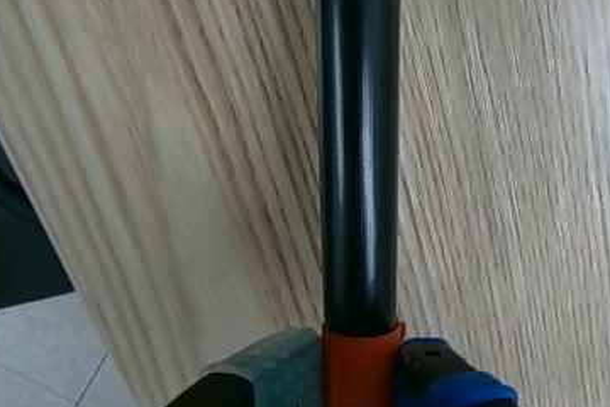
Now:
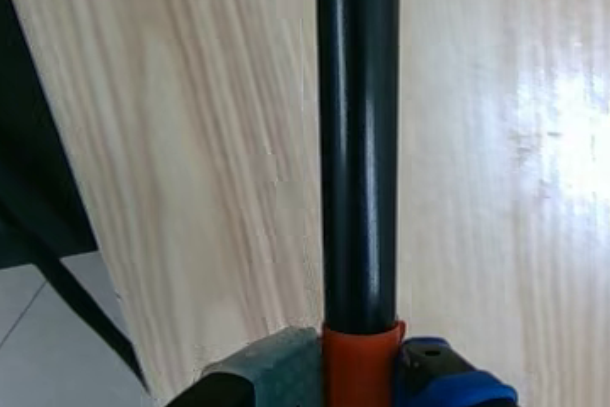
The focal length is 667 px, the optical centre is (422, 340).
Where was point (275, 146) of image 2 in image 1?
hidden
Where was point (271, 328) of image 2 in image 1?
out of view
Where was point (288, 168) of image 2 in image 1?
hidden
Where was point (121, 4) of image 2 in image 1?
[109, 50]
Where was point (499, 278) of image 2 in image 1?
out of view
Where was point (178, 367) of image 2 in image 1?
out of view
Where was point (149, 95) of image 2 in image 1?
[166, 181]
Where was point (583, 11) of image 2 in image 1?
out of view
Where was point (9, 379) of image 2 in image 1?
hidden
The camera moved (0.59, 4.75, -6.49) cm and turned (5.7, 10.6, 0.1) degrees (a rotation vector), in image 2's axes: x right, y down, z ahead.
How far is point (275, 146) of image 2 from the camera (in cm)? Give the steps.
Match in image 1: hidden, so can't triangulate
Depth by eye ≈ 18.4 cm
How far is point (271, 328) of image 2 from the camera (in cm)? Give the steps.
Match in image 1: out of view, so can't triangulate
Depth by eye ≈ 20.4 cm
